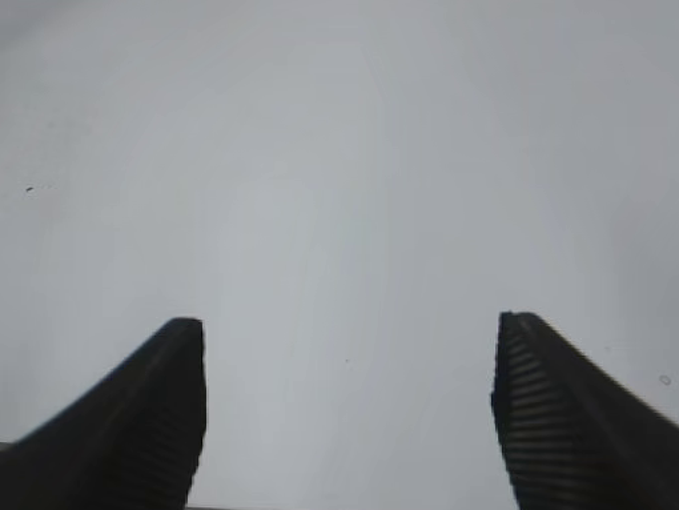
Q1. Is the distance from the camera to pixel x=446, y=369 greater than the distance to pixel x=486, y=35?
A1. no

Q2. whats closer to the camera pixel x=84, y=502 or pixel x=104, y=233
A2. pixel x=84, y=502

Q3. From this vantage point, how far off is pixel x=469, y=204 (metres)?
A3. 0.448 meters

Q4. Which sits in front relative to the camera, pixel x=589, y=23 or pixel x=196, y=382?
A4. pixel x=196, y=382

